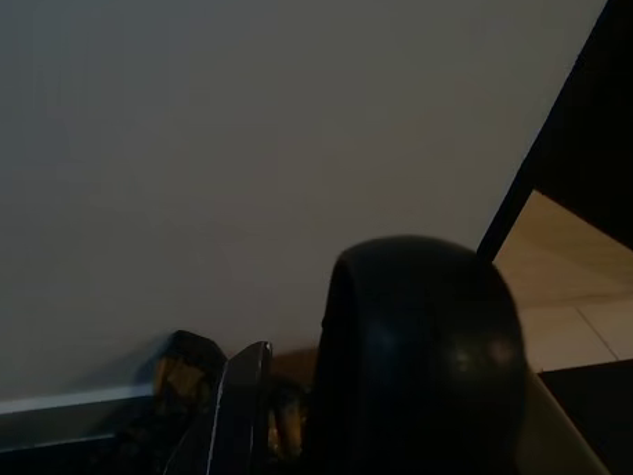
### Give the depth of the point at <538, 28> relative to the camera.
46.7 centimeters

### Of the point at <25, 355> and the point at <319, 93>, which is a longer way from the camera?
The point at <25, 355>

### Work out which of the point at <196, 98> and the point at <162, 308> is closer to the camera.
The point at <196, 98>

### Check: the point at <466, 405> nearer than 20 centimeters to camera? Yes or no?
Yes

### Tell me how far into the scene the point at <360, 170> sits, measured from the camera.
50.5 centimeters

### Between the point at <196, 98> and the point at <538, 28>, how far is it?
28.1 centimeters

